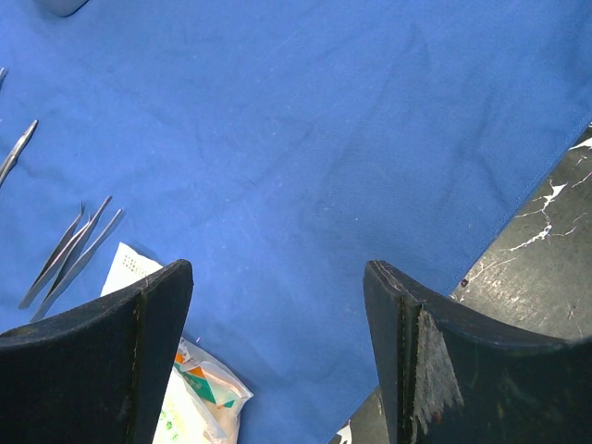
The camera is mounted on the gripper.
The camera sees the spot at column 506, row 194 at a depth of 22.1 centimeters.
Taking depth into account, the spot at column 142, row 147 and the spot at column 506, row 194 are 28.1 centimeters apart.
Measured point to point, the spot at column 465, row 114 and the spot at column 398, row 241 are 9.3 centimeters apart.
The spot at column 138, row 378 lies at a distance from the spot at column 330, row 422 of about 18.0 centimeters.
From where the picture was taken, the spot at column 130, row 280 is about 29.3 centimeters away.
